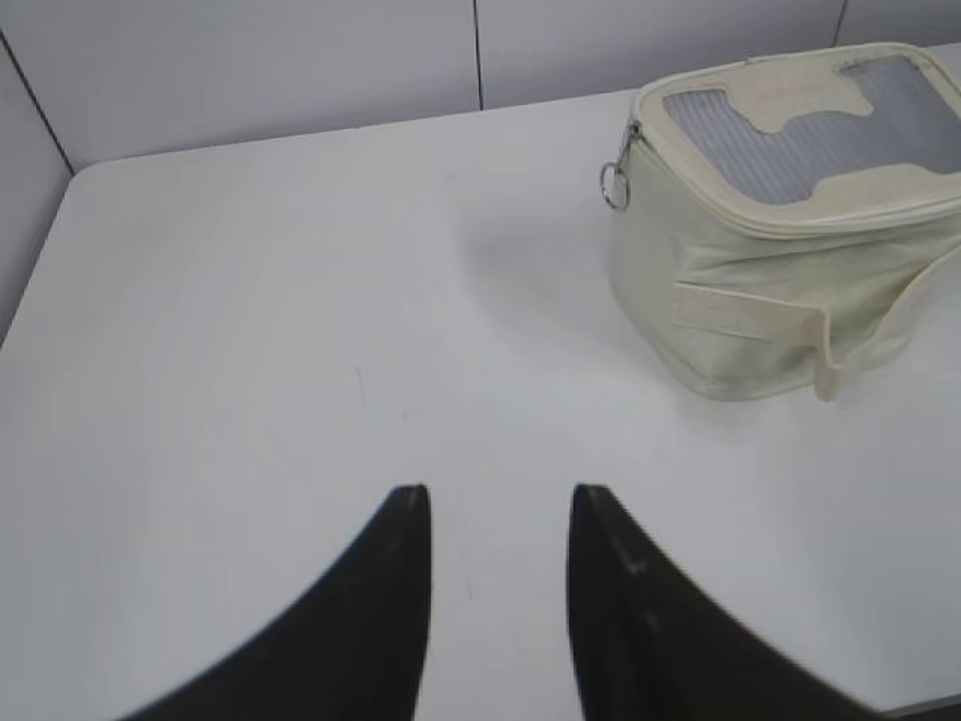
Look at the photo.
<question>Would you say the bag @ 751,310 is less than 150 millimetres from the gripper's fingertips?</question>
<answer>Nope.</answer>
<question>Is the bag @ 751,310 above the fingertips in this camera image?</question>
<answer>Yep.</answer>
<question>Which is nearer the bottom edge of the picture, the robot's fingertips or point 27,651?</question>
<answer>Point 27,651.</answer>
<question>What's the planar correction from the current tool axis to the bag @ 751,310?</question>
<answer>Right by 137 millimetres, down by 54 millimetres.</answer>
